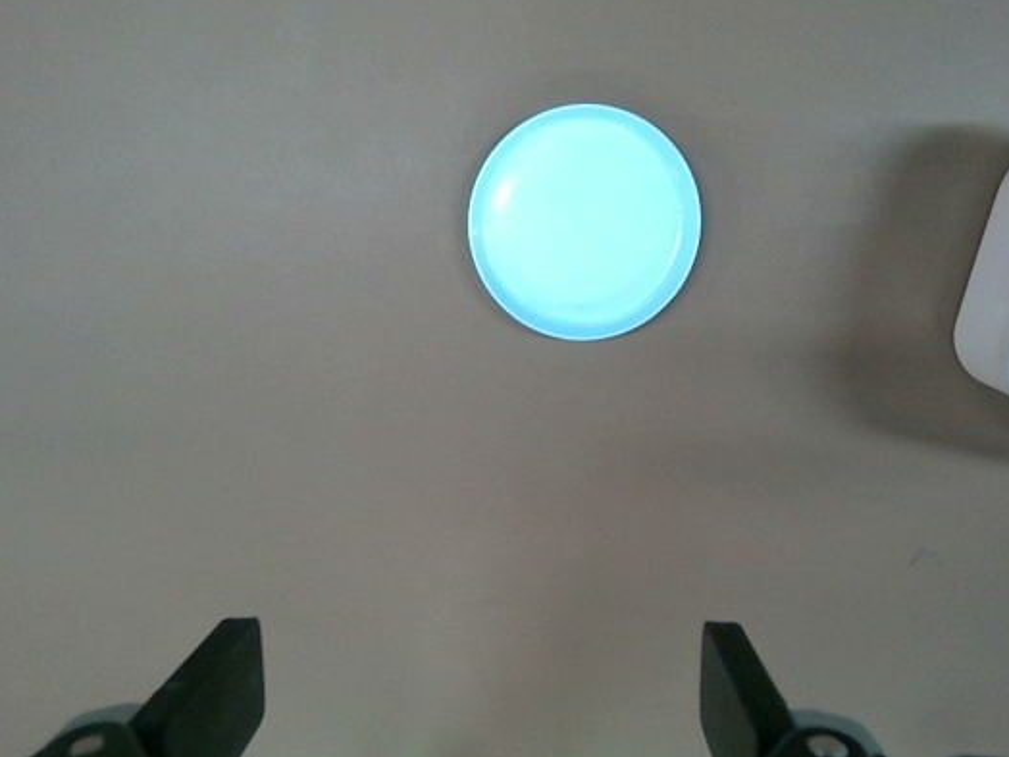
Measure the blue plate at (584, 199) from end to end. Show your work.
Physical span ≈ 18.6 cm
Edge pixels: (584, 104), (584, 339)
Span in pixels = 339 - 104 = 235 px
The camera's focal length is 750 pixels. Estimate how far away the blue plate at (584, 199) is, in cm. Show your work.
Depth = focal length * physical span / span in pixels = 750 * 18.6 / 235 = 59.4 cm
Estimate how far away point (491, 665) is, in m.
0.69
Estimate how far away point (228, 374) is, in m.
0.65
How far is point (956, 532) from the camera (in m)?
0.65
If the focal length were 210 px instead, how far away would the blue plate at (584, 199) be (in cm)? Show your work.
Depth = focal length * physical span / span in pixels = 210 * 18.6 / 235 = 16.6 cm
